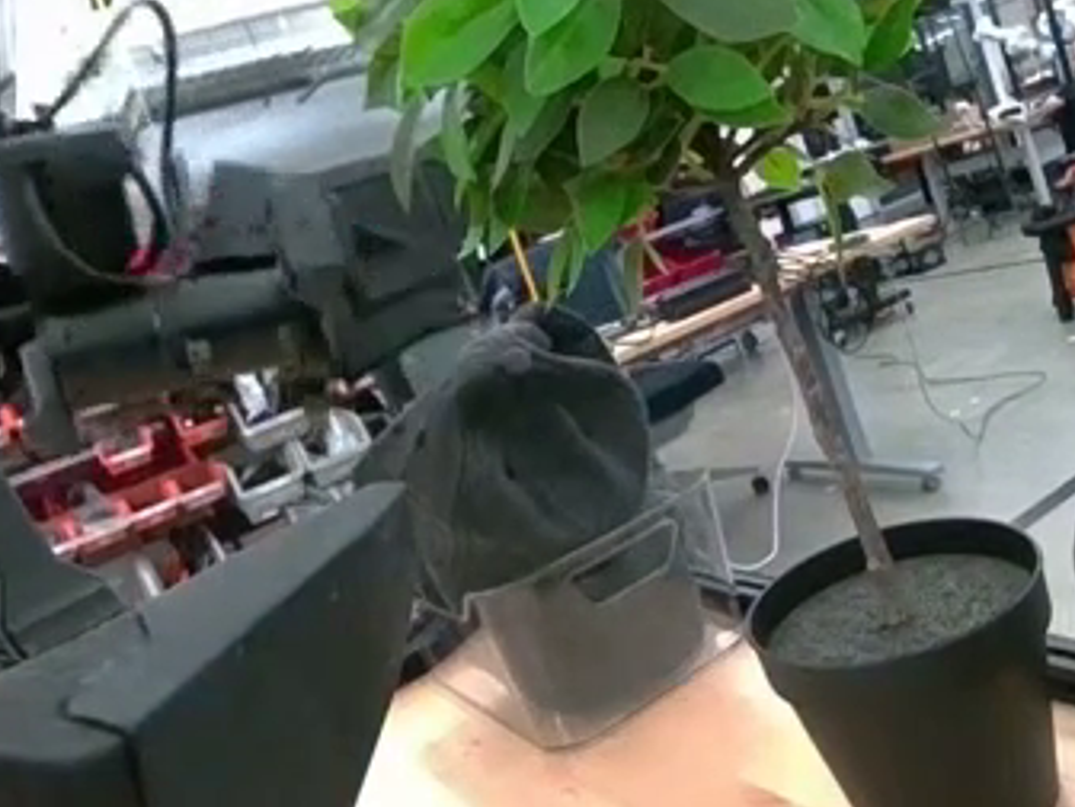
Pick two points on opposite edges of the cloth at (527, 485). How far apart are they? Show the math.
Actual size ≈ 13.8 cm
Edges: (457, 365), (567, 553)
Size in the image = sqrt((567 - 457)^2 + (553 - 365)^2) = 218 px
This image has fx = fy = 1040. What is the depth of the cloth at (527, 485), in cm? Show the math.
Depth = focal length * actual size / size in the image = 1040 * 13.8 / 218 = 65.8 cm
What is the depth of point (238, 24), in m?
4.830
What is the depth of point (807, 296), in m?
3.415
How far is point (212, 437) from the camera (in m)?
2.493
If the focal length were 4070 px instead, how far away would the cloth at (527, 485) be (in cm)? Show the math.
Depth = focal length * actual size / size in the image = 4070 * 13.8 / 218 = 257.6 cm
